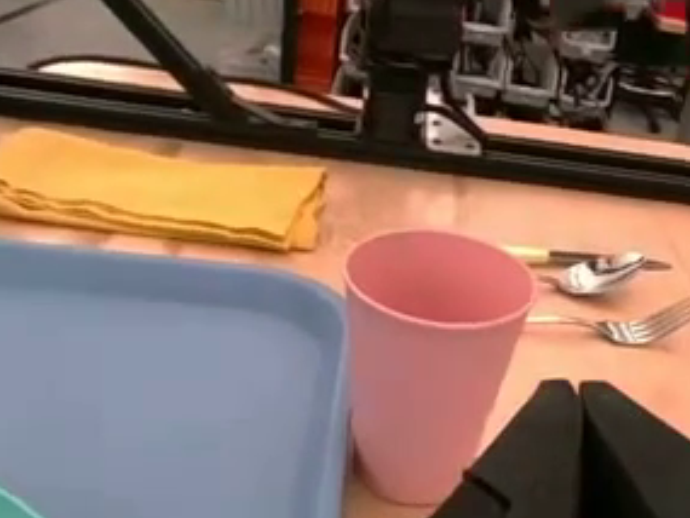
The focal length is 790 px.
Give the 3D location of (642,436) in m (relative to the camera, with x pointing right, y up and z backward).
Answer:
(0.031, -0.019, -0.079)

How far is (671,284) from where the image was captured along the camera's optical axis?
564mm

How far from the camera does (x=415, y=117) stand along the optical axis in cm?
71.2

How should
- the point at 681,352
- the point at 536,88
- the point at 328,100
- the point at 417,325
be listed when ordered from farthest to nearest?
the point at 536,88 → the point at 328,100 → the point at 681,352 → the point at 417,325

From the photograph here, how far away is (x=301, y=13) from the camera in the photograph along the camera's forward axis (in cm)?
250.7

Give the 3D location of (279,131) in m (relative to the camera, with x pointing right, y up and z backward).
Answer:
(-0.054, 0.111, -0.719)

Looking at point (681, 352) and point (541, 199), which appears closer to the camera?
point (681, 352)

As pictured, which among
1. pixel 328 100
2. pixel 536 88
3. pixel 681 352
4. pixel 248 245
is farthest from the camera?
pixel 536 88

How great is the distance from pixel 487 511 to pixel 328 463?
29.8cm

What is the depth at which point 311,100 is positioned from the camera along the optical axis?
815 mm

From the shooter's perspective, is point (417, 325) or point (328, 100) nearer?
point (417, 325)

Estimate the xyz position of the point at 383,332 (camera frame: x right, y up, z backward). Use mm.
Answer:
(16, -29, -315)

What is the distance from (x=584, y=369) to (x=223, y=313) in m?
0.22

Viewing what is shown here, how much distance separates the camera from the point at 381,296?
359 mm

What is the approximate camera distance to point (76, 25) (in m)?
3.29

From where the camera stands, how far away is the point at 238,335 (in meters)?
0.47

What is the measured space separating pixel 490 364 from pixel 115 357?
0.23m

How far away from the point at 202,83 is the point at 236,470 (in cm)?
42.2

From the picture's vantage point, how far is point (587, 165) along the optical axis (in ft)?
2.37

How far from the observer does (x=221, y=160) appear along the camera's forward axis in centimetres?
69.1

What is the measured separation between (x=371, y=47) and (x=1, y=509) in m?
0.48

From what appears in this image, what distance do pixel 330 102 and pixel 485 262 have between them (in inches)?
19.05

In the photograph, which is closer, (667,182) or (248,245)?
(248,245)
